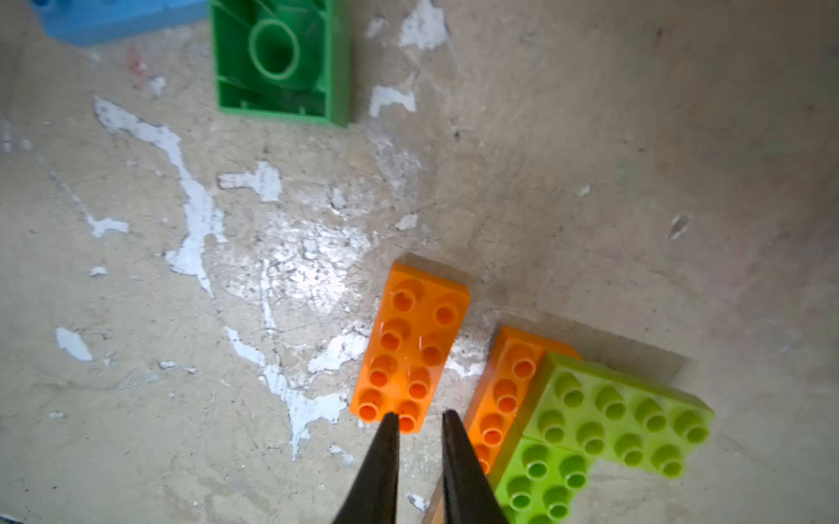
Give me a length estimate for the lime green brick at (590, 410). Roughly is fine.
around 64 mm
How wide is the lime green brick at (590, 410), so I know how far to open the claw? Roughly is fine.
around 31 mm
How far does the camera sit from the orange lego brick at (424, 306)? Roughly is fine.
around 106 mm
